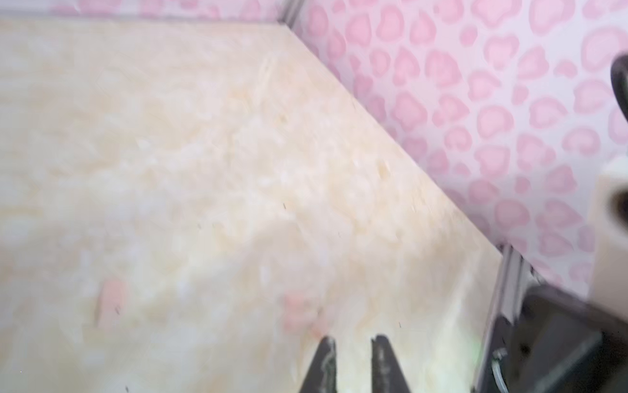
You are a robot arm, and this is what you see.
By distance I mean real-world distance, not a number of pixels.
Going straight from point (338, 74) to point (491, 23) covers 36.3 cm.
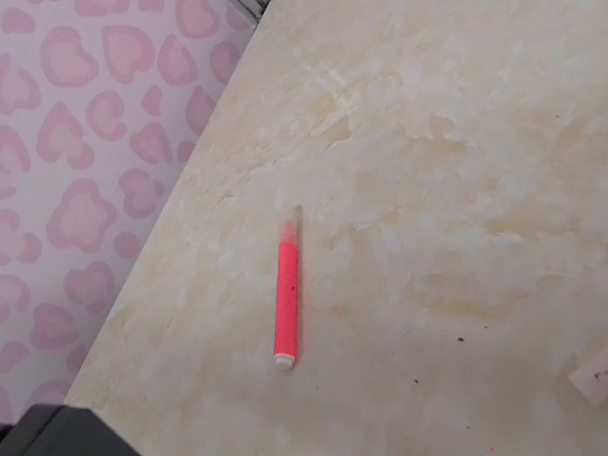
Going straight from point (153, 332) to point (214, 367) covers 12.3 cm.
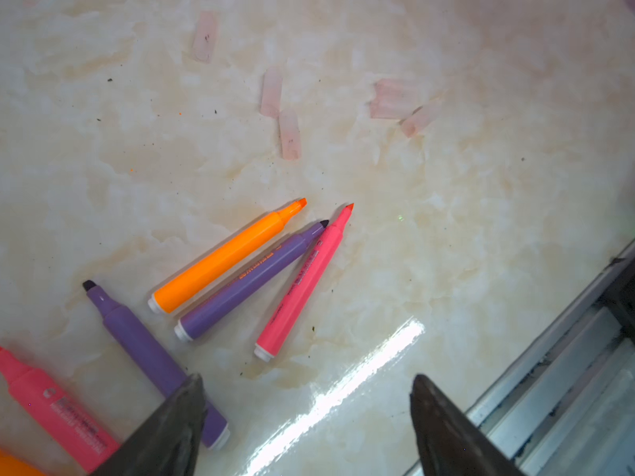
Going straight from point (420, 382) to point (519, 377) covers 18.8 cm.
